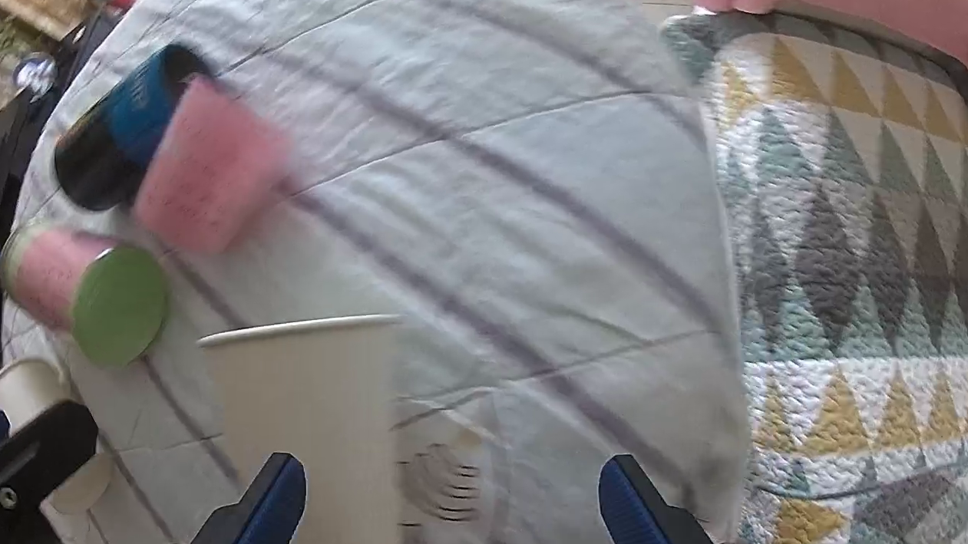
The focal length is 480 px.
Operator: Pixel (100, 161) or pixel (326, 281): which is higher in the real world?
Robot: pixel (100, 161)
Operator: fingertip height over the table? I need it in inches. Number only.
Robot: 2.1
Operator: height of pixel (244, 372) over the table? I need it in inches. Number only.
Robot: 2.5
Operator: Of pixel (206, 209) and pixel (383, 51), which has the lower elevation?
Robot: pixel (383, 51)
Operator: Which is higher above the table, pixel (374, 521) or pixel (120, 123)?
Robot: pixel (120, 123)
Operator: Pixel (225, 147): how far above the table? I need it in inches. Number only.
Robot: 1.7
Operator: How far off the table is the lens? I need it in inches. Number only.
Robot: 7.2
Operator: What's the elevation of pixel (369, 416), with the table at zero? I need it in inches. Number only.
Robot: 1.4
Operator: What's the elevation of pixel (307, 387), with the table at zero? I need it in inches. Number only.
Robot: 2.1
